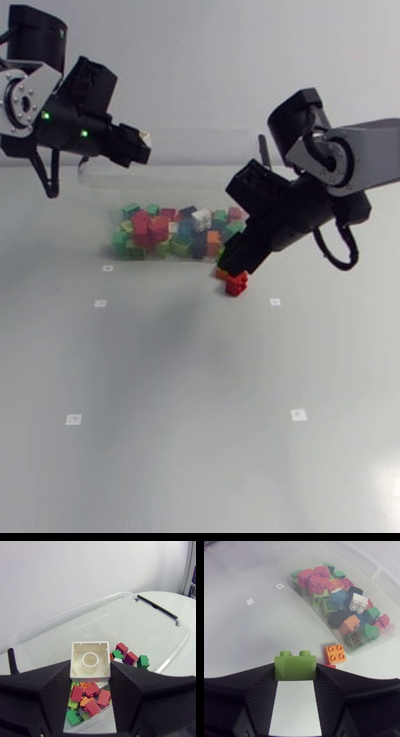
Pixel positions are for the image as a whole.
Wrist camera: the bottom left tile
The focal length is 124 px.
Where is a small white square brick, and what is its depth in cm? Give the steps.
Pixel: (90, 656)
Opposite edges: (90, 641), (90, 678)
Apparent size = 678 − 641 = 37 px
Real size ≈ 2.9 cm
Distance from the camera = focal length × real size ÷ apparent size = 124 × 2.9 ÷ 37 = 9.7 cm
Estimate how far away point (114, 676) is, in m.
0.079
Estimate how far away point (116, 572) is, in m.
0.541
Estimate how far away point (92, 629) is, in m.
0.280
